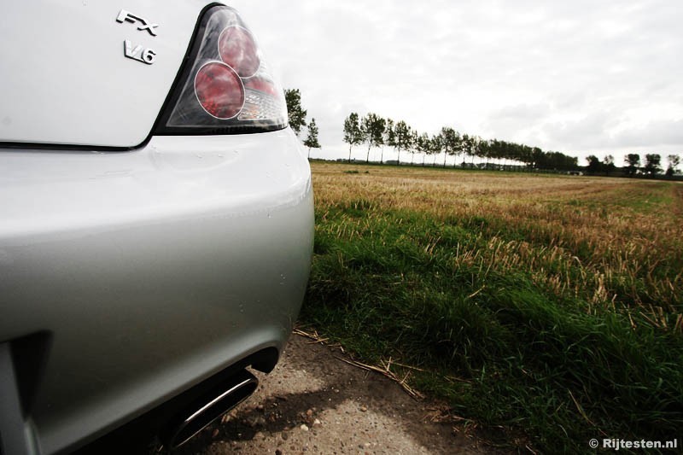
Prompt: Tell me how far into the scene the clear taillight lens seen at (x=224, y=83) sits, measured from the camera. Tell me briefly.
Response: Looks like 1.13 m.

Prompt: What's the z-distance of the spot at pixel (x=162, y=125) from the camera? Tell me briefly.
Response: It's 1.01 m away.

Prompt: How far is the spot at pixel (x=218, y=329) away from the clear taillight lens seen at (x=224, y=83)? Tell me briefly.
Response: Around 0.66 m.

